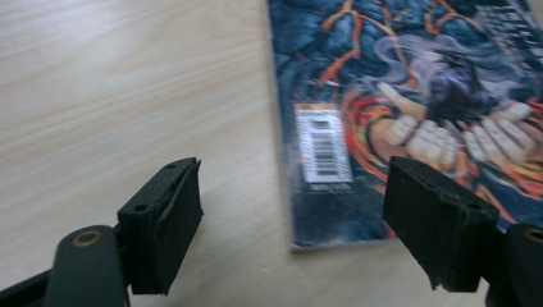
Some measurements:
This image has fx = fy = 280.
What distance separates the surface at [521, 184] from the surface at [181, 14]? Roughly 19.6 centimetres
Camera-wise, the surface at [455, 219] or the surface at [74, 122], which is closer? The surface at [455, 219]
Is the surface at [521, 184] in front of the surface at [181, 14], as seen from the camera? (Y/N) Y
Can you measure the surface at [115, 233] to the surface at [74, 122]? Roughly 8.4 centimetres
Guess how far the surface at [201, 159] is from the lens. Roughly 12.3 centimetres
